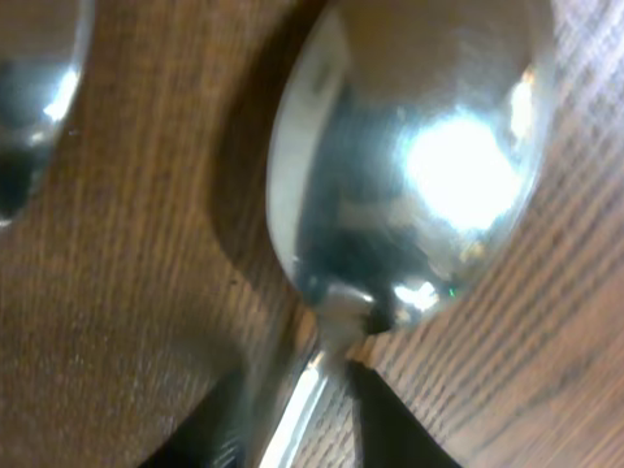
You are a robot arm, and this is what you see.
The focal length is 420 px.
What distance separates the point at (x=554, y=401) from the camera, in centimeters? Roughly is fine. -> 10 centimeters
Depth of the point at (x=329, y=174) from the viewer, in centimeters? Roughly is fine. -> 7 centimeters
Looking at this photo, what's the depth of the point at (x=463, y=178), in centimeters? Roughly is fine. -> 7 centimeters
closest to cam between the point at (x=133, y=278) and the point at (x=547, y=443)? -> the point at (x=133, y=278)
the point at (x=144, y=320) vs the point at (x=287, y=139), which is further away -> the point at (x=144, y=320)
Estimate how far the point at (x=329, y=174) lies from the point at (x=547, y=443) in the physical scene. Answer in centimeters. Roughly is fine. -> 10 centimeters
